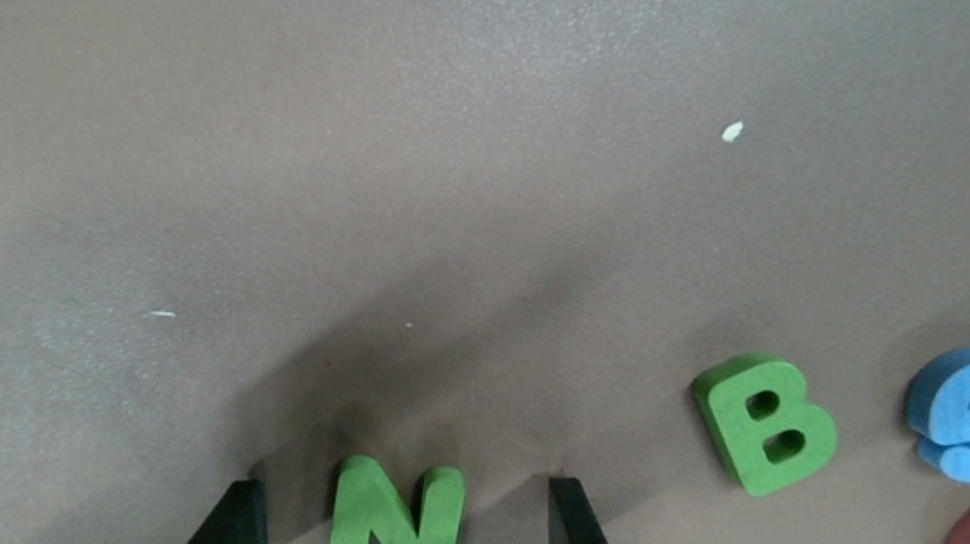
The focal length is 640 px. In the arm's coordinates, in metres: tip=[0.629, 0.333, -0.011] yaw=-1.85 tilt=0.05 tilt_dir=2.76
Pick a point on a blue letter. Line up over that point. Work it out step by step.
Blue letter: pixel (946, 406)
Spot straight below the gripper: (405, 502)
Offset right in the image ≈ 0.125 m
Offset up in the image ≈ 0.031 m
Image right, in the arm's axes = (cos(yaw), sin(yaw)) = (cos(-1.85), sin(-1.85)) = (-0.276, -0.961)
Image up, in the arm's axes = (-sin(yaw), cos(yaw)) = (0.961, -0.276)
Move = offset right * image right + offset up * image up = 0.125 * (-0.276, -0.961) + 0.031 * (0.961, -0.276) = (-0.005, -0.129) m
New position = tip + move = (0.629, 0.333) + (-0.005, -0.129) = (0.624, 0.204) m
Length of the move = sqrt((-0.005)^2 + (-0.129)^2) = 0.129 m
Already lined up (within 0.02 m)? 0.129 >= 0.02, so no
